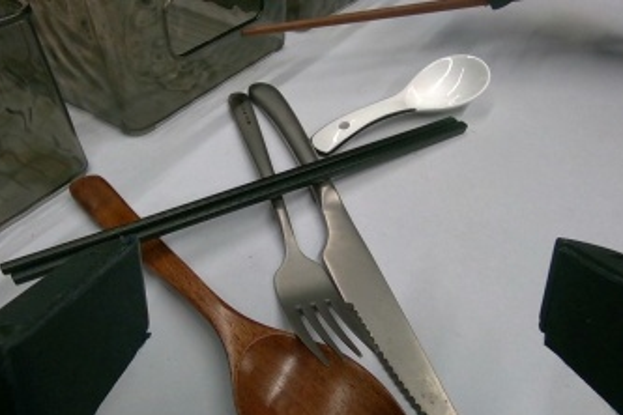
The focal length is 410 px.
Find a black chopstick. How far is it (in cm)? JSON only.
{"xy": [30, 266], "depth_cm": 13.6}
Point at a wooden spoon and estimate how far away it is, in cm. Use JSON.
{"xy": [311, 404], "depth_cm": 12.6}
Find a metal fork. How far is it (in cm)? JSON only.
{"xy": [307, 294], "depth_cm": 16.1}
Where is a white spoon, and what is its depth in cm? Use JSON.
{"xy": [451, 81], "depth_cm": 26.2}
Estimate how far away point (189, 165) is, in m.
0.210
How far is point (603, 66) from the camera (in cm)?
32.5
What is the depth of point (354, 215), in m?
0.194
